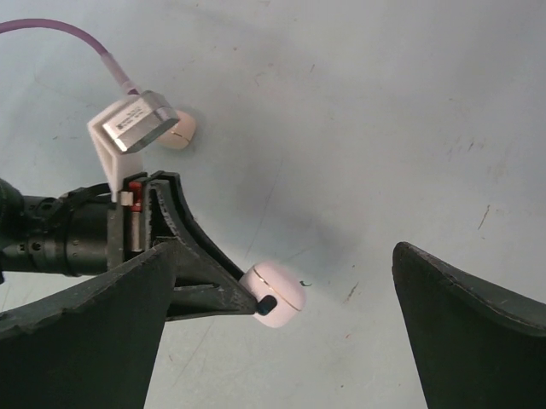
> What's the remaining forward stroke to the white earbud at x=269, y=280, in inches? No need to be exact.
2
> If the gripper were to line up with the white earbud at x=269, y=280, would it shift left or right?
left
